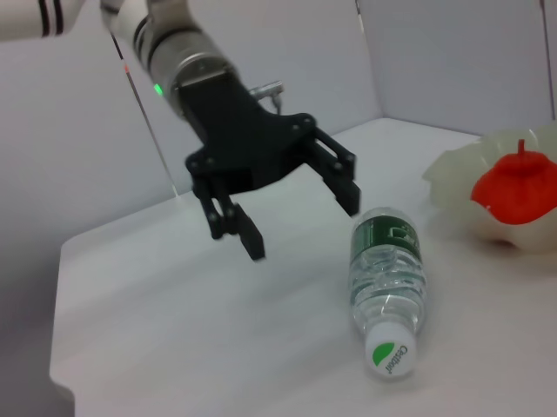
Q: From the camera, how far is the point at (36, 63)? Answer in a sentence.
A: Seen from the camera, the point at (36, 63) lies at a depth of 79.1cm.
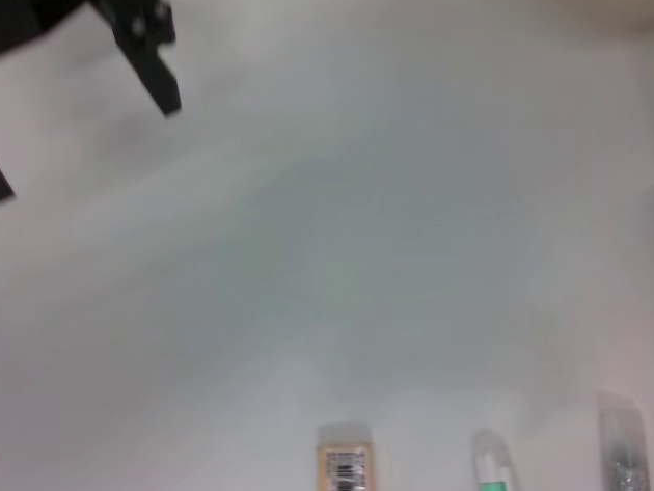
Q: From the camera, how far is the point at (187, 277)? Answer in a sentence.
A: Seen from the camera, the point at (187, 277) lies at a depth of 31.0cm.
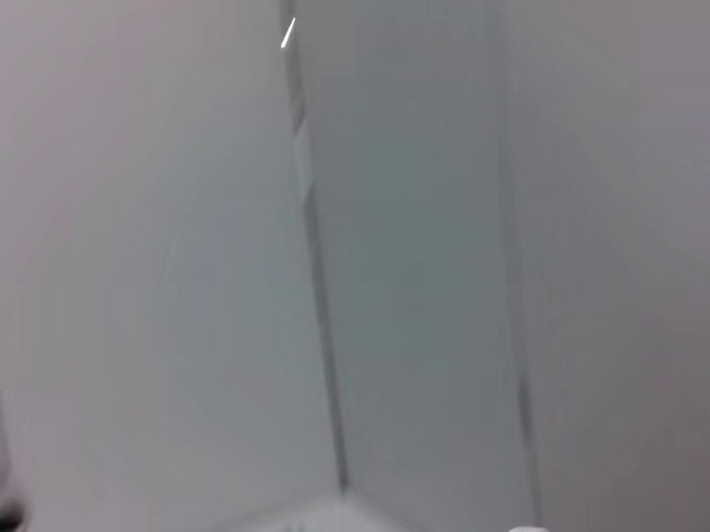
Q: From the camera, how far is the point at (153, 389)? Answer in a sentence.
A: Seen from the camera, the point at (153, 389) lies at a depth of 84.4cm.
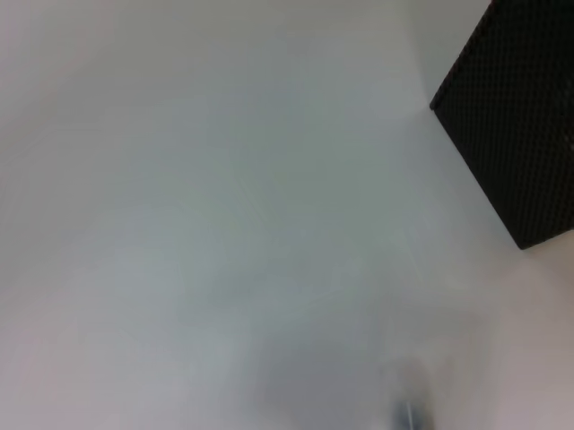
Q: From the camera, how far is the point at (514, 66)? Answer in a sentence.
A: Seen from the camera, the point at (514, 66) lies at a depth of 17.4cm.
